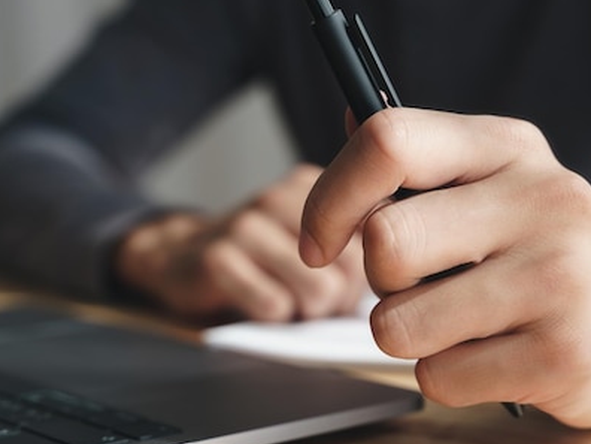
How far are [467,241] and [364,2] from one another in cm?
76

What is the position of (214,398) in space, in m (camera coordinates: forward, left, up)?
(0.49, 0.04, -0.08)

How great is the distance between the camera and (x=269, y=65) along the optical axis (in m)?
1.29

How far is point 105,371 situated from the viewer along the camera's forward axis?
0.57m

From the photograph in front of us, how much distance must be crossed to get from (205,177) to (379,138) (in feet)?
5.34

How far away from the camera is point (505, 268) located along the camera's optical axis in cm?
42

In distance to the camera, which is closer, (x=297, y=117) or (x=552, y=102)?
(x=552, y=102)

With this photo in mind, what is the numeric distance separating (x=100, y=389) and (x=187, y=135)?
2.65 feet

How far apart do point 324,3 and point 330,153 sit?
0.80 m

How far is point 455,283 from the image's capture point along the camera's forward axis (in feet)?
1.39

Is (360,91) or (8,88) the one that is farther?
(8,88)

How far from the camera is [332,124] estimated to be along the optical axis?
1.21 meters

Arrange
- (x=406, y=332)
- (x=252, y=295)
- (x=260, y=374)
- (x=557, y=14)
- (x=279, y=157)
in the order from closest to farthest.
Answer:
(x=406, y=332) < (x=260, y=374) < (x=252, y=295) < (x=557, y=14) < (x=279, y=157)

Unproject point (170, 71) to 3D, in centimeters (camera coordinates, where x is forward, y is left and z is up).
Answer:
(124, 14, 17)

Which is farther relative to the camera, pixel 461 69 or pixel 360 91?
pixel 461 69

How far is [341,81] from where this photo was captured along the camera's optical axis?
43cm

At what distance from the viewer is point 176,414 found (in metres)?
0.46

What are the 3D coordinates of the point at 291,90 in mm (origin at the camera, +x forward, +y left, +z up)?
(1247, 4, 148)

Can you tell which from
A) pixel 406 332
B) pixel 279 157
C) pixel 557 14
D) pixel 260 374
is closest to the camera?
pixel 406 332

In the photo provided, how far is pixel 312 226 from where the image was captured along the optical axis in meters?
0.44

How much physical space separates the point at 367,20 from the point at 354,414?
73 centimetres

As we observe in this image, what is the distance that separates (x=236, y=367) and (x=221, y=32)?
73cm

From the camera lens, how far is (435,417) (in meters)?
0.51
